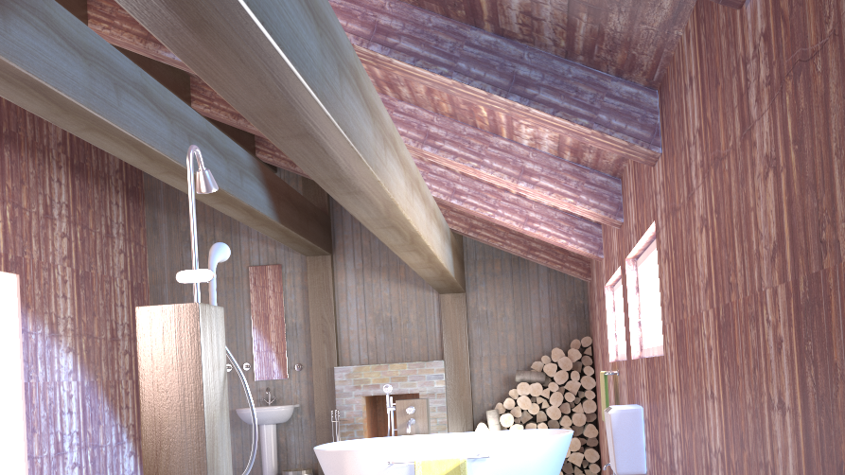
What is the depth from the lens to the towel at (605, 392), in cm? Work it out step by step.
Edges: (600, 371), (603, 420)
Real size across the view ≈ 35.3 cm
Size in the image = √((603 − 600)² + (420 − 371)²) = 49 px
Focal length ≈ 840 px
Distance from the camera = focal length × real size / size in the image = 840 × 35.3 / 49 = 605.1 cm
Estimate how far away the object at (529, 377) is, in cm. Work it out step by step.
Edges: (515, 376), (548, 378)
Real size across the view ≈ 32.5 cm
Size in the image = √((548 − 515)² + (378 − 376)²) = 33 px
Distance from the camera = focal length × real size / size in the image = 840 × 32.5 / 33 = 827.3 cm
